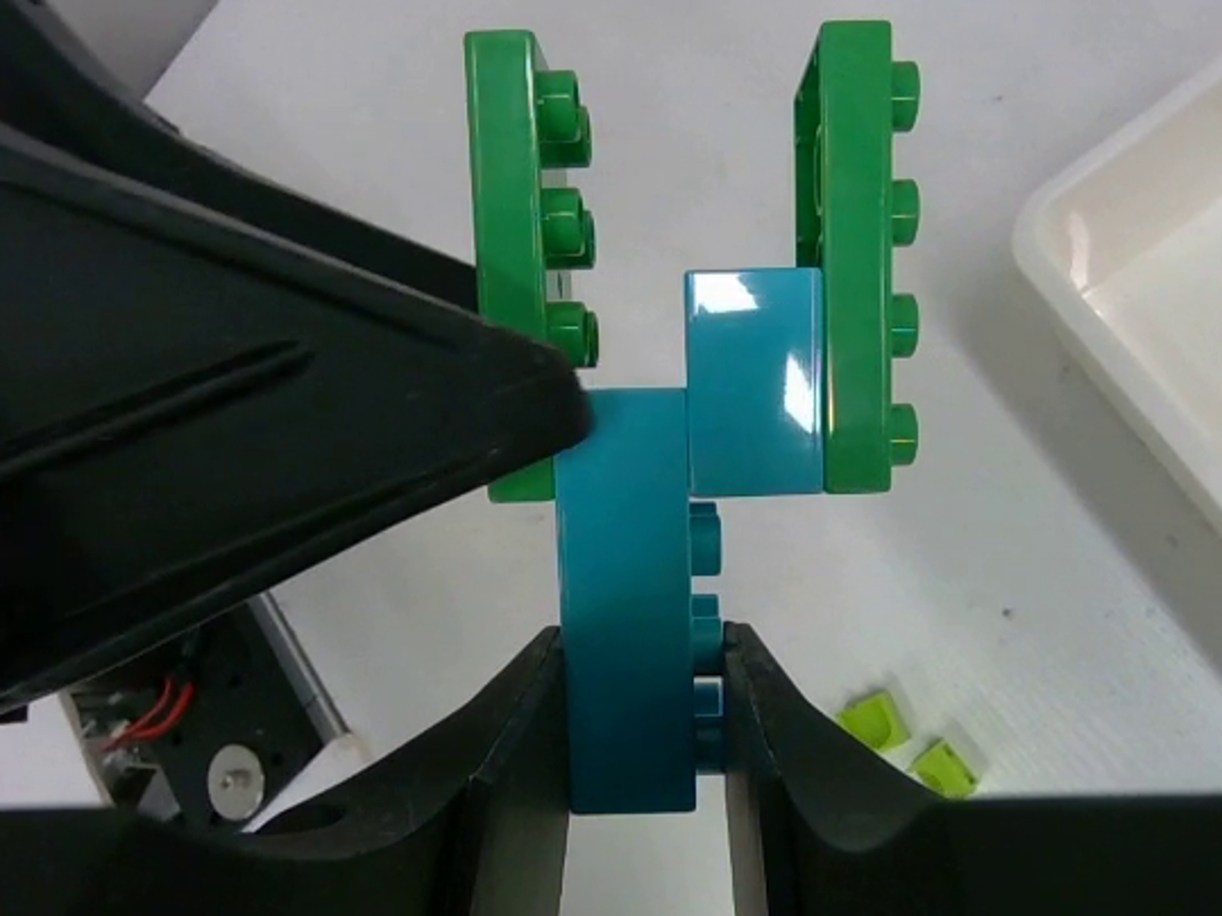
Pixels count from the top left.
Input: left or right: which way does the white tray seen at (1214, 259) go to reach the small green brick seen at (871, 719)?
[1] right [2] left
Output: 2
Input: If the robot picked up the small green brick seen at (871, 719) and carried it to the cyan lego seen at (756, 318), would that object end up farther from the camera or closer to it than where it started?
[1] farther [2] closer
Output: 2
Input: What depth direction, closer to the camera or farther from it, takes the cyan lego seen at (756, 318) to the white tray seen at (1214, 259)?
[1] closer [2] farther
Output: 2
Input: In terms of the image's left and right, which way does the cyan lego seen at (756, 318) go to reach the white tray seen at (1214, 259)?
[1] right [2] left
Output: 1
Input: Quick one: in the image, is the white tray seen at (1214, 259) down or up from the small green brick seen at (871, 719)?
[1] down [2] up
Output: 2
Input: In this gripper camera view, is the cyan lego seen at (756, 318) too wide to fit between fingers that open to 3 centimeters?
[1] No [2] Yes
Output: 1
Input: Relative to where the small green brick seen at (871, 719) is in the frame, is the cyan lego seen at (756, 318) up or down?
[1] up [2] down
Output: 1
